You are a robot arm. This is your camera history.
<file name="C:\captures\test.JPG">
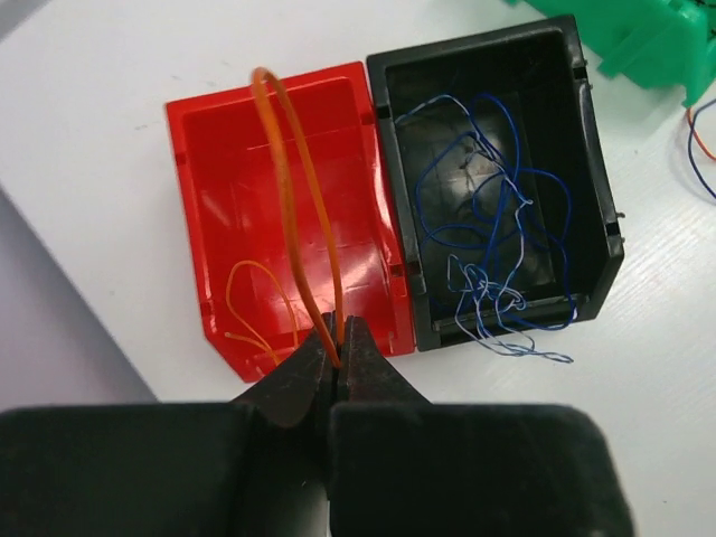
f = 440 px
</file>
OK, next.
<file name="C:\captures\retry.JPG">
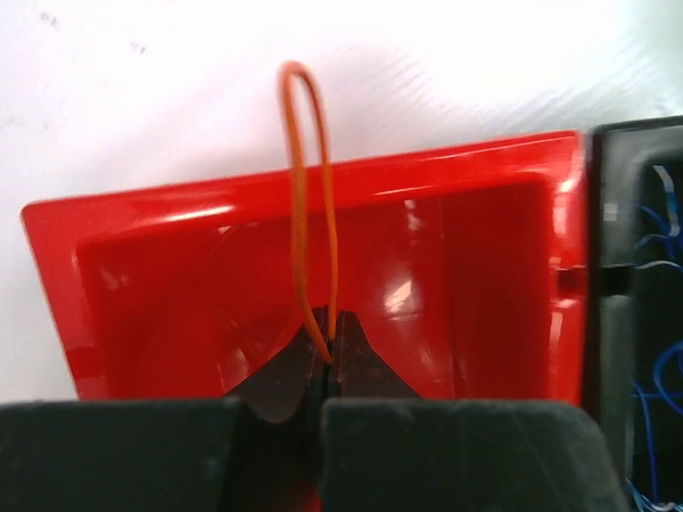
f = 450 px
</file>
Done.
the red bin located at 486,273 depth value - 5.4 inches
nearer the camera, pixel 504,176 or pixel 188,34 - Pixel 504,176
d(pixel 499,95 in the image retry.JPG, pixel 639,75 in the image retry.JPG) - 2.2 inches
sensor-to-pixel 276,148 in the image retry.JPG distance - 6.6 inches
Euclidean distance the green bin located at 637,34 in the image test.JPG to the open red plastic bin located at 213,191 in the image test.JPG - 11.0 inches
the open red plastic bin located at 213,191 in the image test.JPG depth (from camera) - 10.7 inches
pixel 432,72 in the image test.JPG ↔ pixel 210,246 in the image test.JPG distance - 6.6 inches
